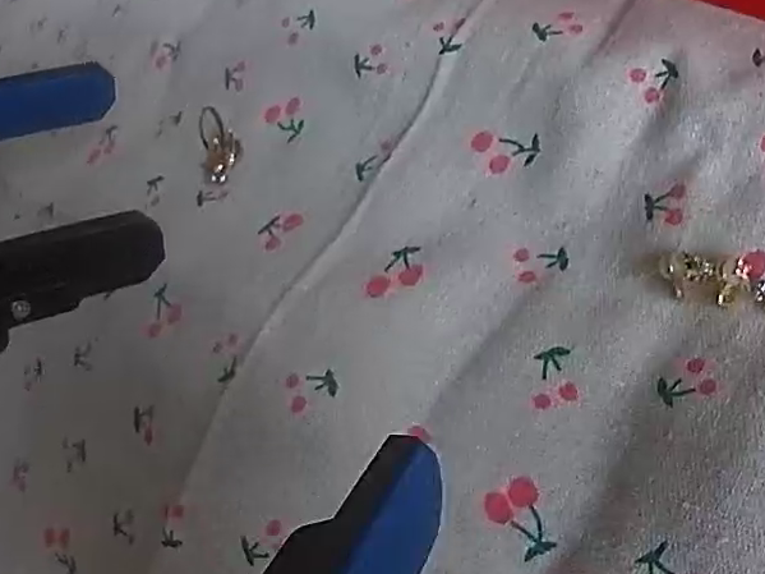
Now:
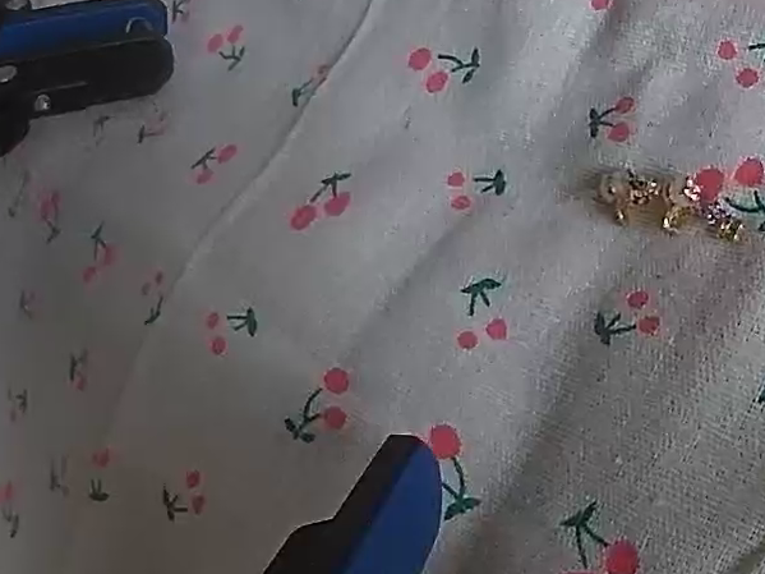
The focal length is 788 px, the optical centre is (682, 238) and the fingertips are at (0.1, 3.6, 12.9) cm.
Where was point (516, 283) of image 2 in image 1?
[584, 351]
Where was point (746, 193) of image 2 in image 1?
out of view
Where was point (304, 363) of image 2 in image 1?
[384, 423]
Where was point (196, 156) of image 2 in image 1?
[261, 222]
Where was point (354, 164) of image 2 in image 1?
[424, 239]
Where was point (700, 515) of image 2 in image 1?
[759, 550]
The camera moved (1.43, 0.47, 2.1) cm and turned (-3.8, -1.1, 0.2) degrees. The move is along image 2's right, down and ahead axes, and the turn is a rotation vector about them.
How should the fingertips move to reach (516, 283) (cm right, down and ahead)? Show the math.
In image 1: (584, 351)
Lens distortion: small
With the camera's turn undone = (584, 351) rotated by (3.8, 1.1, -0.2) degrees = (600, 298)
Disparity in x = 600 - 516 = 84 px
Pixels from centre = 600 - 682 = -82 px
Depth = (focal length × move right - pixels from centre × move ahead) / disparity = (788 × 1.43 - (-82) × 2.1) / 84 = (1126.84 - (-172.2)) / 84 = 1299.04 / 84 = 15.5 cm
Right of the camera = (x - centre x) × depth / focal length = (516 - 682) × 15.5 / 788 = -3.3 cm
Down from the camera = (y - centre y) × depth / focal length = (283 - 238) × 15.5 / 788 = 0.9 cm
Offset = (right, down, depth) - fingertips = (-3.3, 0.9, 15.5) - (0.1, 3.6, 12.9) = (-3.4, -2.7, 2.6) cm
Between the fingers? no
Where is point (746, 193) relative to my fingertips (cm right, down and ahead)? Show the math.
In image 1: out of view, so can't triangulate
Depth ≈ 14.5 cm
Right of the camera = (x - centre x) × depth / focal length = (746 - 682) × 14.5 / 788 = 1.2 cm
Down from the camera = (y - centre y) × depth / focal length = (193 - 238) × 14.5 / 788 = -0.8 cm
Offset = (right, down, depth) - fingertips = (1.2, -0.8, 14.5) - (0.1, 3.6, 12.9) = (1.1, -4.4, 1.6) cm
Between the fingers? no
